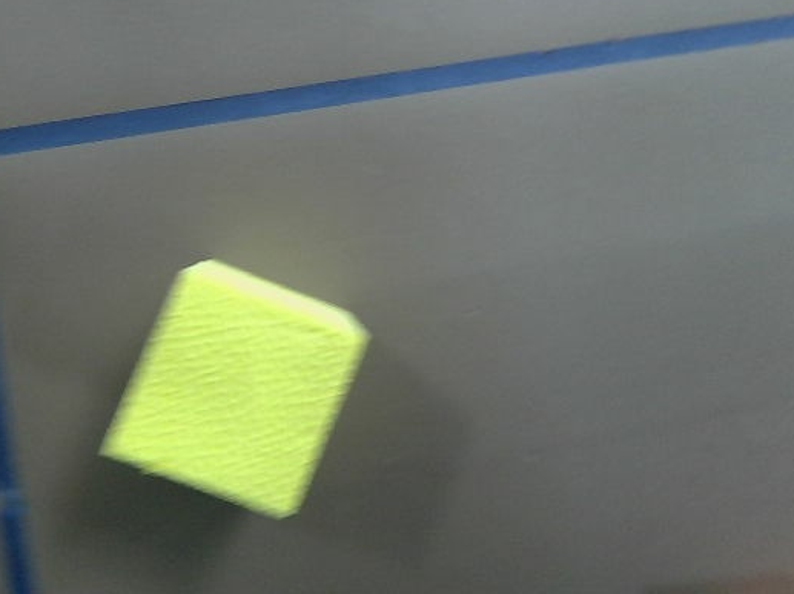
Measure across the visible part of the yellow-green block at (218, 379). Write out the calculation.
Actual size ~ 6.2 cm
Edges: (145, 350), (330, 425)
Size in pixels = sqrt((330 - 145)**2 + (425 - 350)**2) = 200 px
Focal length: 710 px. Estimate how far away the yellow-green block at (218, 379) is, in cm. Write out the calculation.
Distance from the camera = focal length * actual size / size in pixels = 710 * 6.2 / 200 = 22.0 cm
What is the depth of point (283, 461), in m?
0.222
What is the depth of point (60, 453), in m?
0.273
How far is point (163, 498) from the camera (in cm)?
27.8
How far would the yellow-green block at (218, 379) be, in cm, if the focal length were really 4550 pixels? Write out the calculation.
Distance from the camera = focal length * actual size / size in pixels = 4550 * 6.2 / 200 = 141.1 cm
